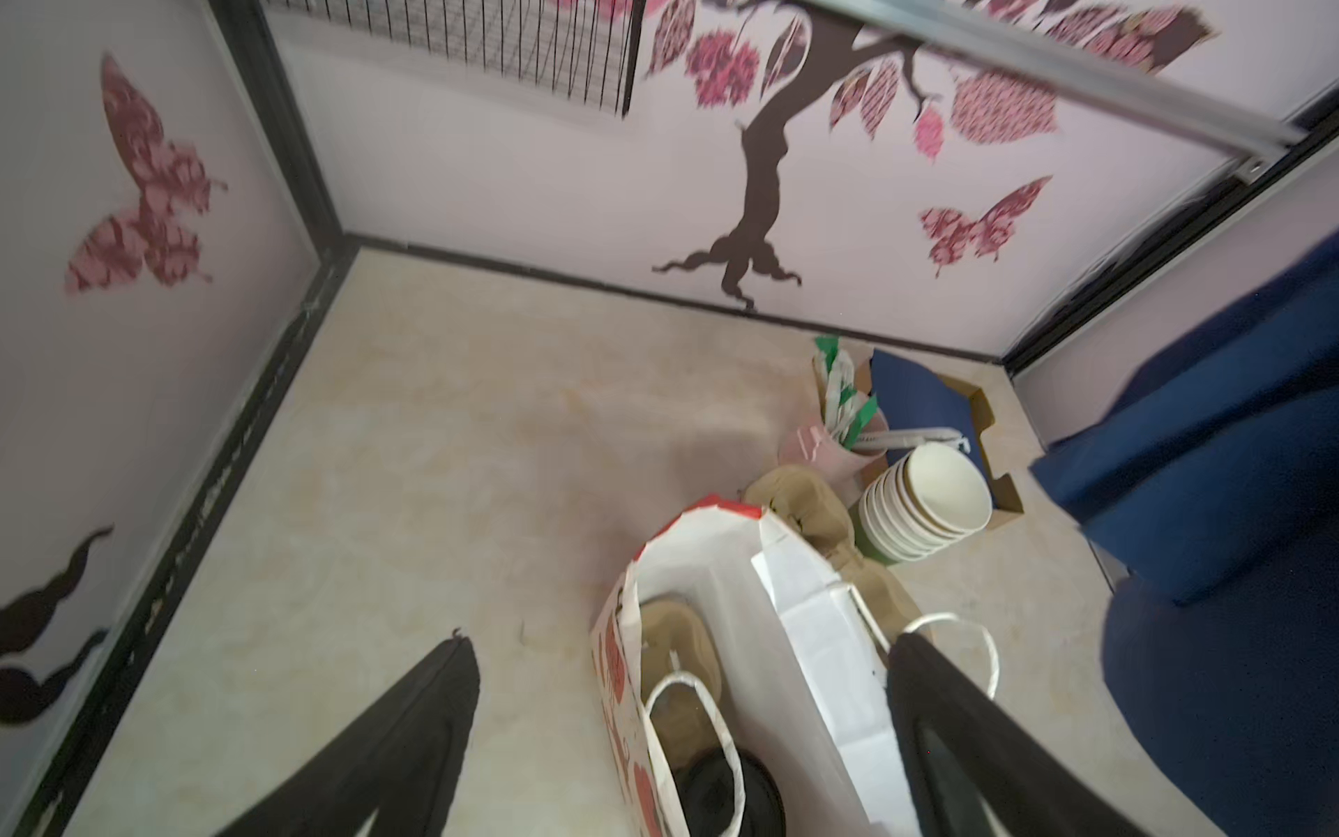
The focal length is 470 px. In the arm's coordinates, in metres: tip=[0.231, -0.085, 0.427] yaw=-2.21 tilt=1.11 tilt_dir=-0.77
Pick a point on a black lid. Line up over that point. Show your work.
Black lid: pixel (761, 796)
Going straight down, the gripper lands at: (561, 743)
Offset right in the image ≈ 0.149 m
Offset up in the image ≈ -0.035 m
Image right, in the arm's axes = (cos(yaw), sin(yaw)) = (cos(-2.21), sin(-2.21)) = (-0.597, -0.803)
Image up, in the arm's axes = (-sin(yaw), cos(yaw)) = (0.803, -0.597)
Move = offset right × image right + offset up × image up = 0.149 × (-0.597, -0.803) + (-0.035) × (0.803, -0.597) = (-0.117, -0.099) m
New position = tip + move = (0.231, -0.085) + (-0.117, -0.099) = (0.114, -0.184) m
Distance to move = √((-0.117)² + (-0.099)²) = 0.153 m
Lined up before moving (within 0.02 m)? 0.153 ≥ 0.02, so no
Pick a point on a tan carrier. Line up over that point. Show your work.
Tan carrier: pixel (677, 638)
Going straight down, the gripper lands at: (561, 743)
Offset right in the image ≈ 0.103 m
Offset up in the image ≈ 0.081 m
Image right, in the arm's axes = (cos(yaw), sin(yaw)) = (cos(-2.21), sin(-2.21)) = (-0.597, -0.803)
Image up, in the arm's axes = (-sin(yaw), cos(yaw)) = (0.803, -0.597)
Move = offset right × image right + offset up × image up = 0.103 × (-0.597, -0.803) + 0.081 × (0.803, -0.597) = (0.004, -0.131) m
New position = tip + move = (0.231, -0.085) + (0.004, -0.131) = (0.235, -0.216) m
Distance to move = √(0.004² + (-0.131)²) = 0.131 m
Lined up before moving (within 0.02 m)? 0.131 ≥ 0.02, so no
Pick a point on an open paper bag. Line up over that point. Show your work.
Open paper bag: pixel (796, 601)
Going straight down, the gripper lands at: (561, 743)
Offset right in the image ≈ 0.133 m
Offset up in the image ≈ 0.067 m
Image right, in the arm's axes = (cos(yaw), sin(yaw)) = (cos(-2.21), sin(-2.21)) = (-0.597, -0.803)
Image up, in the arm's axes = (-sin(yaw), cos(yaw)) = (0.803, -0.597)
Move = offset right × image right + offset up × image up = 0.133 × (-0.597, -0.803) + 0.067 × (0.803, -0.597) = (-0.026, -0.147) m
New position = tip + move = (0.231, -0.085) + (-0.026, -0.147) = (0.205, -0.232) m
Distance to move = √((-0.026)² + (-0.147)²) = 0.149 m
Lined up before moving (within 0.02 m)? 0.149 ≥ 0.02, so no
